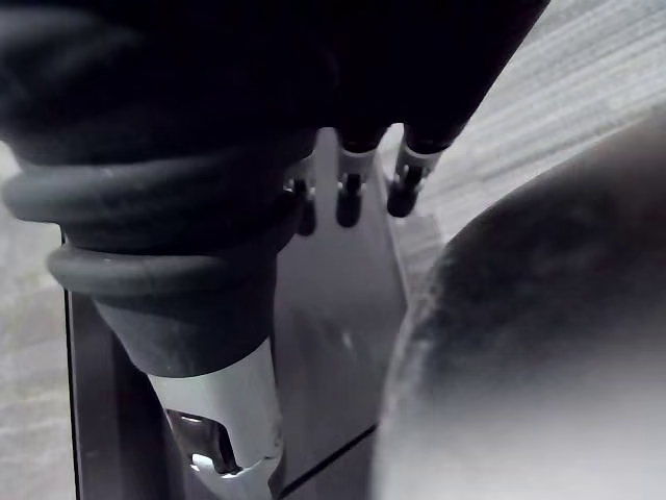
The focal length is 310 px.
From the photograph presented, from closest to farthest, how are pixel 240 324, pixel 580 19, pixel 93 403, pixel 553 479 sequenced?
pixel 240 324
pixel 553 479
pixel 93 403
pixel 580 19

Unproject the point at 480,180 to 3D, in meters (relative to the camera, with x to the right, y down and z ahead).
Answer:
(0.290, -0.154, 0.596)

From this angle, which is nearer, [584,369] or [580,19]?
[584,369]

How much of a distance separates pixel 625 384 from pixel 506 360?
3.7 centimetres

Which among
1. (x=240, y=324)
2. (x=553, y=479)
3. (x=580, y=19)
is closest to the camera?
(x=240, y=324)

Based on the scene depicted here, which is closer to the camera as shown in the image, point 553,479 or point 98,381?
point 553,479

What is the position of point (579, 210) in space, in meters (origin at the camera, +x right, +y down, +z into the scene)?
(0.111, -0.023, 0.139)

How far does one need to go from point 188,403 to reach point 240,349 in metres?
0.018

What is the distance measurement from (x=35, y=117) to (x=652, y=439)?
0.534 feet

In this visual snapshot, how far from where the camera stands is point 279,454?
0.333 ft

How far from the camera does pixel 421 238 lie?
2.173 ft

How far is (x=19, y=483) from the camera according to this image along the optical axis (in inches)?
4.09

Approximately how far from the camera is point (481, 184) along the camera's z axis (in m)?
0.595

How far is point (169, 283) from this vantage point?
0.061m

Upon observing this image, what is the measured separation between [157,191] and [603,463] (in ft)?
0.473

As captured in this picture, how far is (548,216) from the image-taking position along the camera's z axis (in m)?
0.118

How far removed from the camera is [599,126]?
488 millimetres

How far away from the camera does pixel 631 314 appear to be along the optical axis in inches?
4.50

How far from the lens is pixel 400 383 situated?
0.146 metres

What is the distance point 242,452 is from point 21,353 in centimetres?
13.2

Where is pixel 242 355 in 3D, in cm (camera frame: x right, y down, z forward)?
(-2.2, 2.4, 8.1)

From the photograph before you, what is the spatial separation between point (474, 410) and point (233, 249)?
12.3 cm
